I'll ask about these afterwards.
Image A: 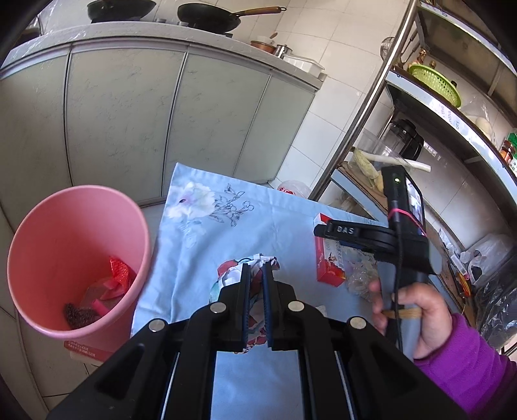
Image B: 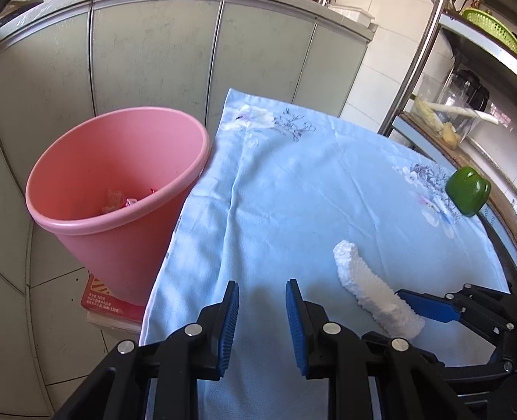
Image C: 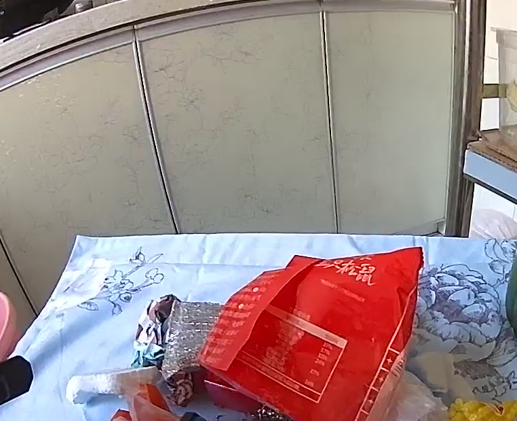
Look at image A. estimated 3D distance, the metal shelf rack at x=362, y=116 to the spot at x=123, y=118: 76.0 cm
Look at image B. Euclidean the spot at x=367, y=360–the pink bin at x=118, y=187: 39.9 cm
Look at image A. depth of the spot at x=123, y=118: 48.5 cm
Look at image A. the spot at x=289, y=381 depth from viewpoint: 15.5 cm
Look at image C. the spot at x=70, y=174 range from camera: 81.5 cm
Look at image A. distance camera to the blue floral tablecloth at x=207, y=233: 25.5 cm
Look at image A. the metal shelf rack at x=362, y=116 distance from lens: 49.2 cm
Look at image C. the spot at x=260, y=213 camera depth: 99.4 cm
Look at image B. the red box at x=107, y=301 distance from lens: 30.2 cm
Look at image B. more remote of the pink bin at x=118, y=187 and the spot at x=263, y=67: The spot at x=263, y=67
